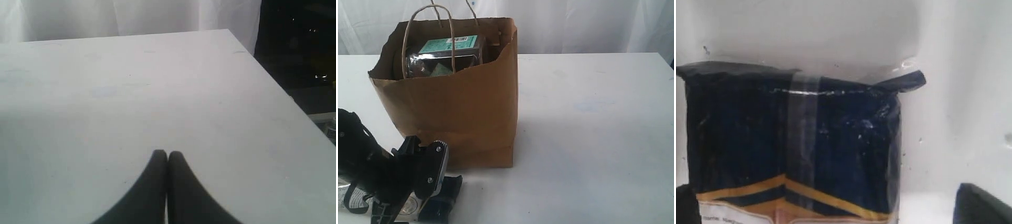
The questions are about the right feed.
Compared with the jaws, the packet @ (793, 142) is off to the left.
